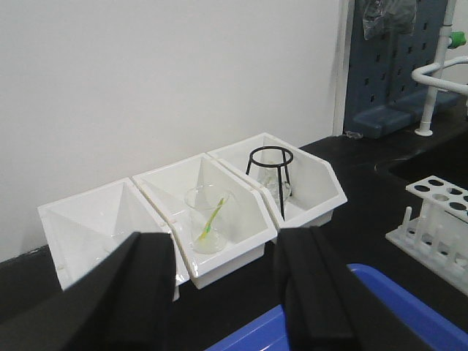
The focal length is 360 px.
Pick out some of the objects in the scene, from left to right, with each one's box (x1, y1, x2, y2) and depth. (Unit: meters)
1. white plastic bin: [38, 178, 189, 298], 0.643 m
2. white plastic bin: [133, 154, 276, 289], 0.713 m
3. clear plastic cup: [185, 184, 230, 254], 0.687 m
4. white plastic bin: [208, 133, 347, 229], 0.709 m
5. blue plastic tray: [208, 264, 468, 351], 0.476 m
6. black wire holder: [246, 146, 293, 219], 0.706 m
7. dark blue perforated panel: [344, 0, 458, 138], 1.071 m
8. clear plastic bag: [360, 0, 417, 40], 0.839 m
9. white test tube rack: [386, 176, 468, 295], 0.580 m
10. white pipe stand: [412, 0, 456, 137], 0.884 m

